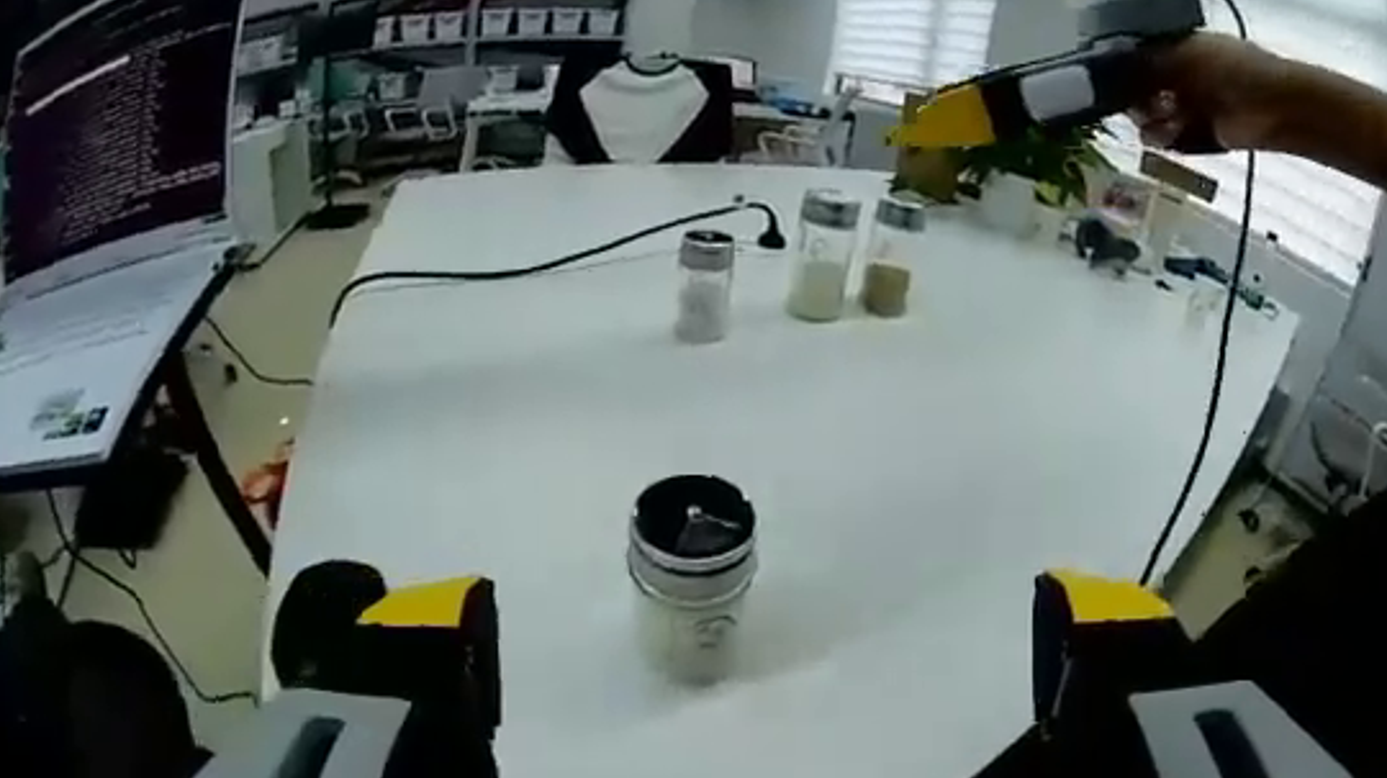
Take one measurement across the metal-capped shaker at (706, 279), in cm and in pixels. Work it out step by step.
Real span ≈ 9.6 cm
Opposite edges: (704, 343), (708, 230)
Span in pixels = √((708 − 704)² + (343 − 230)²) = 113 px
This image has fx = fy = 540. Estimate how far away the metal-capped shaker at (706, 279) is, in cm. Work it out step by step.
Distance = focal length × real span / span in pixels = 540 × 9.6 / 113 = 45.9 cm
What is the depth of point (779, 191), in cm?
107.4
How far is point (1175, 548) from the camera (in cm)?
29.0
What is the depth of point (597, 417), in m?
0.35
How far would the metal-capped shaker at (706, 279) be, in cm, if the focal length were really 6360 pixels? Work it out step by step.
Distance = focal length × real span / span in pixels = 6360 × 9.6 / 113 = 540.3 cm
